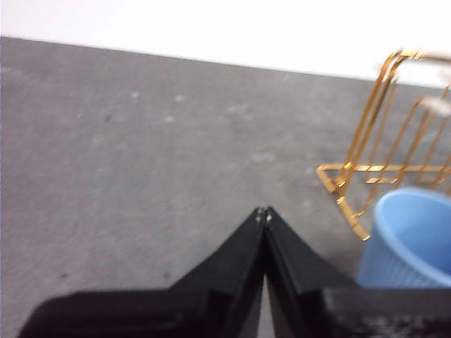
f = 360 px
Laterally, the blue cup lies away from the gripper tips by 12.1 cm right.
The approach-axis offset between the TCP and the blue cup is 11.3 cm.
In the end effector's frame, the blue cup's up/down displacement from the approach line is 9.0 cm down.
